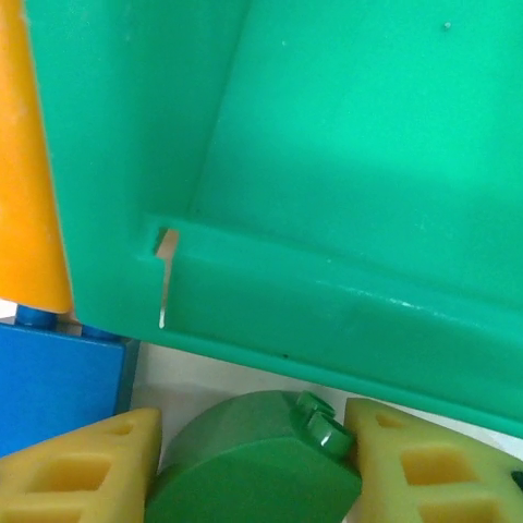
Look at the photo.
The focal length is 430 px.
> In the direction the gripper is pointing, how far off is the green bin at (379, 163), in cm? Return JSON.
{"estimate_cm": 3.7}
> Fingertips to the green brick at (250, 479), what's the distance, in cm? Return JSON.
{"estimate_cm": 1.6}
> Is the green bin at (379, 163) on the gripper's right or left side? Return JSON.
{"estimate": "right"}
